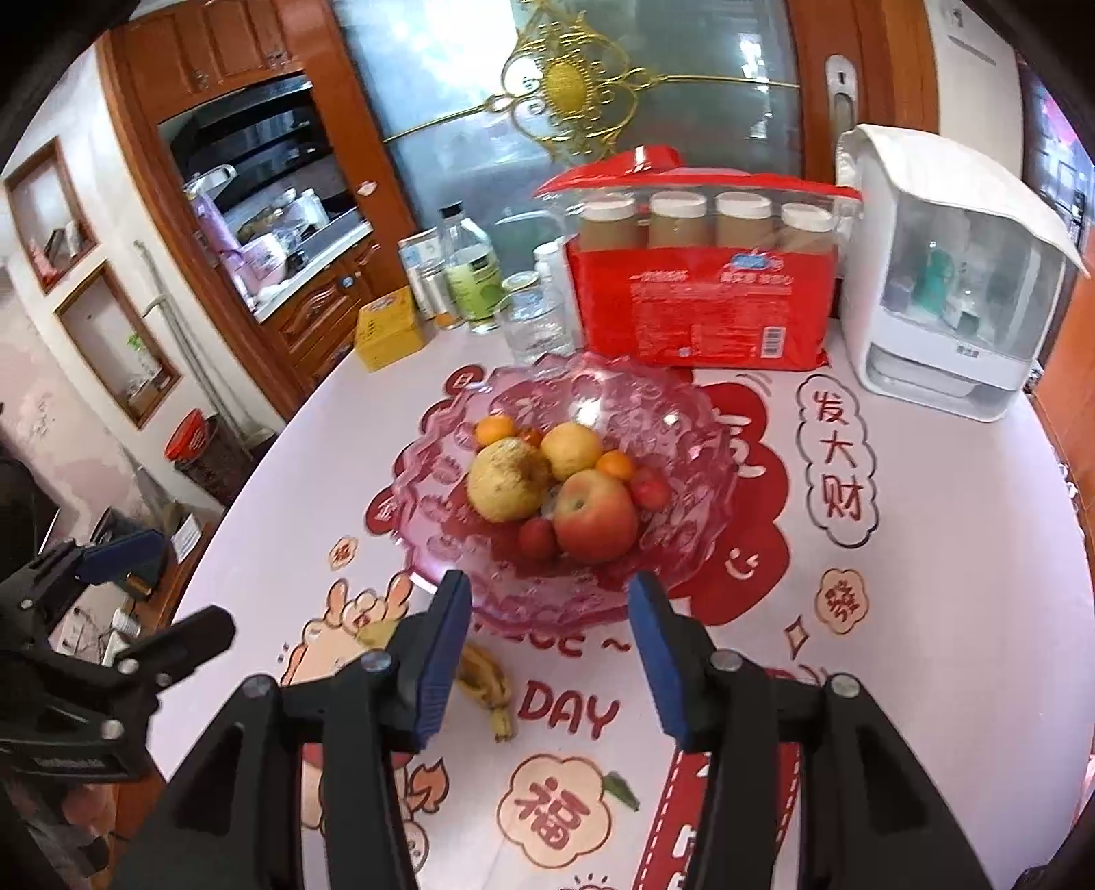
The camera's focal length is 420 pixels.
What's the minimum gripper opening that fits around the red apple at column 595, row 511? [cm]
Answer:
approximately 6.0 cm
